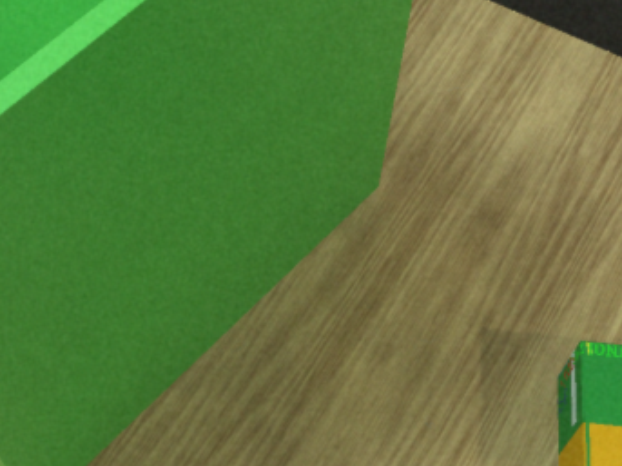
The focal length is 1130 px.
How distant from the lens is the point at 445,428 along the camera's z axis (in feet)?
1.457

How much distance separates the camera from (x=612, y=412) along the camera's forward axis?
1.346 feet

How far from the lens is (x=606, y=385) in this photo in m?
0.415

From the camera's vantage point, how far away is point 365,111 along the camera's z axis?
0.424m

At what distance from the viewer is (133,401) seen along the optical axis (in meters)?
0.425
